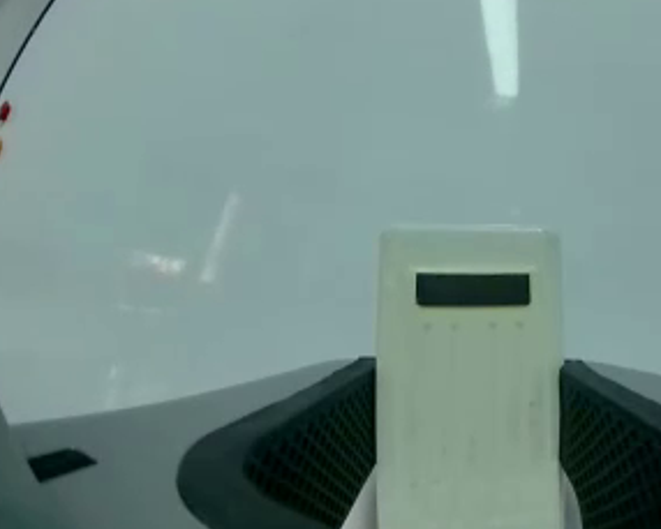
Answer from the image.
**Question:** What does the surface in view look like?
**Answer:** It is a smooth, glossy, pale surface with light reflecting off it.

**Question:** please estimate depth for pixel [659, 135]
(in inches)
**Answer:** Looks like 3.9 inches.

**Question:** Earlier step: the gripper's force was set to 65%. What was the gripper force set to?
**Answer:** 65%

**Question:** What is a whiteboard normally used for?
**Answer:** It is used for writing or drawing with markers that can be wiped off.

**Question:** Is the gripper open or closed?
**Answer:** It looks closed around a pale, cream-coloured block.

